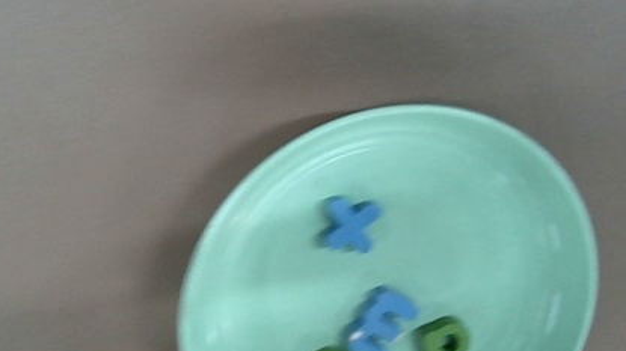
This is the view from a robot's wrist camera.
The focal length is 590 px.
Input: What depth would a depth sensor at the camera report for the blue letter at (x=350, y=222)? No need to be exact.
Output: 27 cm from the camera.
